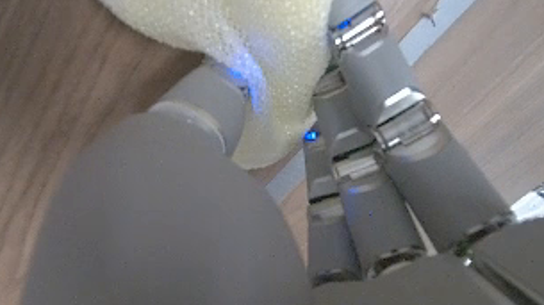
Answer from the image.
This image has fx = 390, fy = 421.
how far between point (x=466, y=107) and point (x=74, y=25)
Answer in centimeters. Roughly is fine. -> Around 18 cm
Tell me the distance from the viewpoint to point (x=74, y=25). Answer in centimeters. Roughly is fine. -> Around 11 cm
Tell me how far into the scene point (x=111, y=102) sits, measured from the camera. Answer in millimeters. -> Around 127 mm
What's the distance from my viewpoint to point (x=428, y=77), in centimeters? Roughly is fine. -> Around 19 cm
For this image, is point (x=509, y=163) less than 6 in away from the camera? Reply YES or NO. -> NO
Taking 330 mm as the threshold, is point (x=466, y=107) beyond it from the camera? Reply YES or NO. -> NO
